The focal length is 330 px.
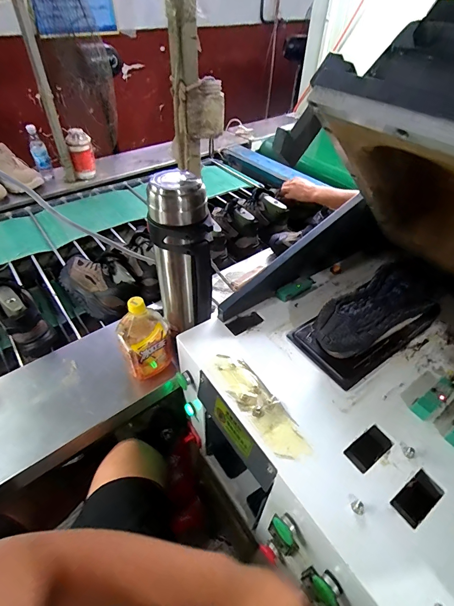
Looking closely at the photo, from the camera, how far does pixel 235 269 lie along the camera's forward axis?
3.571 feet

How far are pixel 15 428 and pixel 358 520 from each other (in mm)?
640

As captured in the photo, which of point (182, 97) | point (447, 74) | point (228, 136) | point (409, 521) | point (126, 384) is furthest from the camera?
point (228, 136)

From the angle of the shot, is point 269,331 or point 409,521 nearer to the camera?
point 409,521

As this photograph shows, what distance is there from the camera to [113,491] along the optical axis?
0.563 meters

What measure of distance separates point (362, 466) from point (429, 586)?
0.138m

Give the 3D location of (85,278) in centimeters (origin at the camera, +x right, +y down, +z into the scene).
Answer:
(-41.1, -7.0, 95.1)

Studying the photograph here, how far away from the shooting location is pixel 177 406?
48.33 inches

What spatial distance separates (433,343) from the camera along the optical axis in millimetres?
648

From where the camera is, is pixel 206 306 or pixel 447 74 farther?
pixel 206 306

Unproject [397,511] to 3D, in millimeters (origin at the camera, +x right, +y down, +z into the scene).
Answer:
(227, 278, 435)

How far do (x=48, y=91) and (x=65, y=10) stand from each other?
731 mm

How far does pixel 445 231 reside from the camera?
624 millimetres

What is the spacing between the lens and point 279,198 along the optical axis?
123.5 cm

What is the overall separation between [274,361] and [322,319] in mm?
118

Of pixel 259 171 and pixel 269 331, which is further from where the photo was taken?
pixel 259 171

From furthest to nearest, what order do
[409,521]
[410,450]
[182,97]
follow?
[182,97] > [410,450] > [409,521]

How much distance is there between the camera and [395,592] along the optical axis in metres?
0.378

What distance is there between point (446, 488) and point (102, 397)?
63.1cm

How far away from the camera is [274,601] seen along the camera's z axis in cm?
39.4

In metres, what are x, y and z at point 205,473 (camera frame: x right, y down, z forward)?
(-0.070, 0.544, 1.041)

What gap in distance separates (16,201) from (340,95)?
1.513 meters

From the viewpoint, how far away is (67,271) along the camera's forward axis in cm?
102.1
